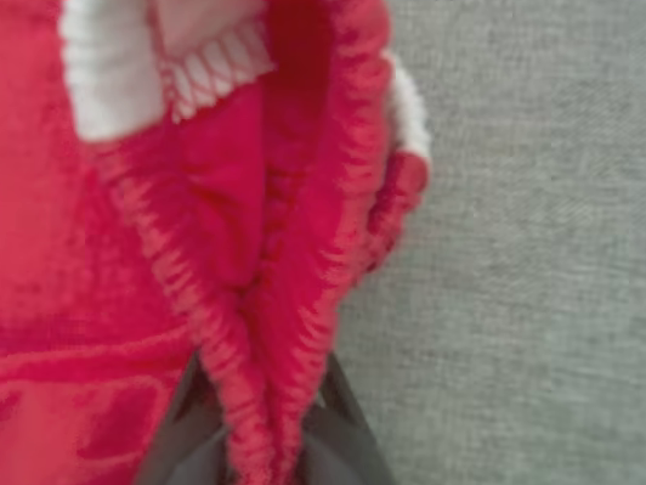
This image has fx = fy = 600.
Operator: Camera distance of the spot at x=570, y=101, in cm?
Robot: 11.5
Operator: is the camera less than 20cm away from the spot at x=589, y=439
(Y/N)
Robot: Y
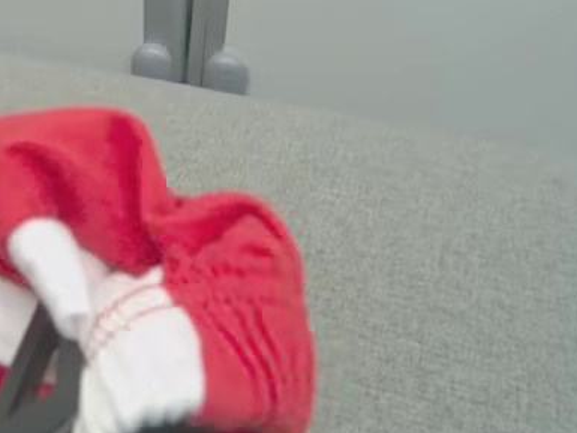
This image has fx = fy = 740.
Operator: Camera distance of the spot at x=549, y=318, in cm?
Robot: 28.3
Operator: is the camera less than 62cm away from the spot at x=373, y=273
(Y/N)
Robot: Y
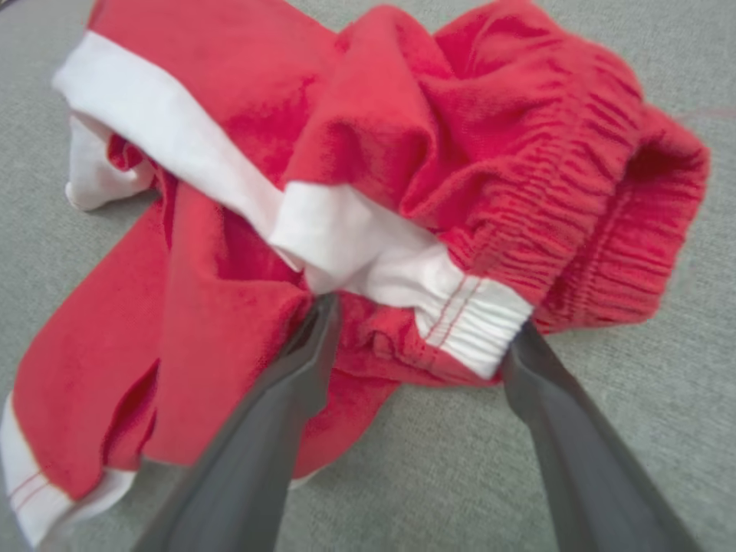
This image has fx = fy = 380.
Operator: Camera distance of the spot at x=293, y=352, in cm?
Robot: 8.7
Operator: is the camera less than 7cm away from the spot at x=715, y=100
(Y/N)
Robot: N
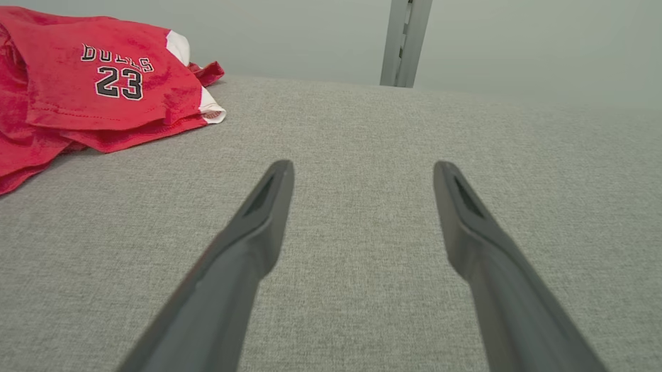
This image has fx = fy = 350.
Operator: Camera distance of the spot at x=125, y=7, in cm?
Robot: 61.9
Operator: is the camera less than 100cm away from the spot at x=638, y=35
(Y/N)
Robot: Y
